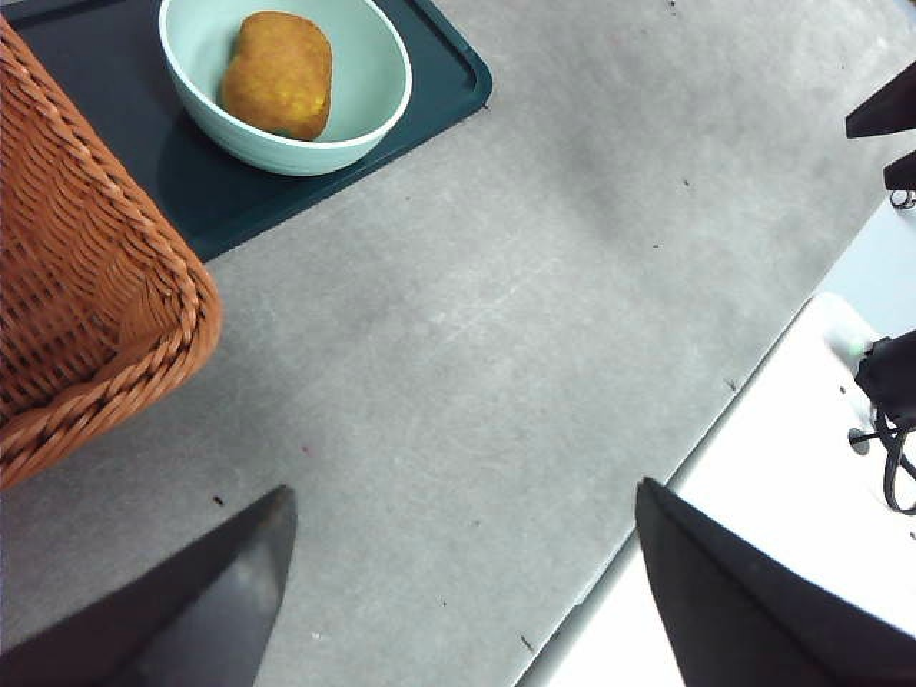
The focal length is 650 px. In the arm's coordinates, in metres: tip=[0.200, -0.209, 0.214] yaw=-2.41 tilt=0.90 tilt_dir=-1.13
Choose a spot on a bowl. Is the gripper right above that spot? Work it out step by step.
Bowl: at (198, 29)
Going straight down, the gripper lands at: (321, 610)
Offset right in the image: about -0.097 m
Offset up in the image: about 0.262 m
Image right, in the arm's axes = (cos(yaw), sin(yaw)) = (cos(-2.41), sin(-2.41)) = (-0.744, -0.668)
Image up, in the arm's axes = (-sin(yaw), cos(yaw)) = (0.668, -0.744)
Move = offset right * image right + offset up * image up = -0.097 * (-0.744, -0.668) + 0.262 * (0.668, -0.744) = (0.247, -0.130) m
New position = tip + move = (0.200, -0.209) + (0.247, -0.130) = (0.447, -0.339) m
Length of the move = sqrt(0.247^2 + (-0.130)^2) = 0.279 m
Lined up (within 0.02 m)? 0.279 >= 0.02, so no
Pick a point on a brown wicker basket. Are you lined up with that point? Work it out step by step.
Brown wicker basket: at (112, 314)
Going straight down, the gripper lands at: (321, 610)
Offset right in the image: about -0.104 m
Offset up in the image: about 0.111 m
Image right, in the arm's axes = (cos(yaw), sin(yaw)) = (cos(-2.41), sin(-2.41)) = (-0.744, -0.668)
Image up, in the arm's axes = (-sin(yaw), cos(yaw)) = (0.668, -0.744)
Move = offset right * image right + offset up * image up = -0.104 * (-0.744, -0.668) + 0.111 * (0.668, -0.744) = (0.152, -0.013) m
New position = tip + move = (0.200, -0.209) + (0.152, -0.013) = (0.352, -0.222) m
Length of the move = sqrt(0.152^2 + (-0.013)^2) = 0.153 m
Lined up (within 0.02 m)? 0.153 >= 0.02, so no
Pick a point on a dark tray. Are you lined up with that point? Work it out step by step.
Dark tray: at (96, 46)
Going straight down, the gripper lands at: (321, 610)
Offset right in the image: about -0.148 m
Offset up in the image: about 0.266 m
Image right, in the arm's axes = (cos(yaw), sin(yaw)) = (cos(-2.41), sin(-2.41)) = (-0.744, -0.668)
Image up, in the arm's axes = (-sin(yaw), cos(yaw)) = (0.668, -0.744)
Move = offset right * image right + offset up * image up = -0.148 * (-0.744, -0.668) + 0.266 * (0.668, -0.744) = (0.288, -0.099) m
New position = tip + move = (0.200, -0.209) + (0.288, -0.099) = (0.488, -0.308) m
Length of the move = sqrt(0.288^2 + (-0.099)^2) = 0.305 m
Lined up (within 0.02 m)? 0.305 >= 0.02, so no
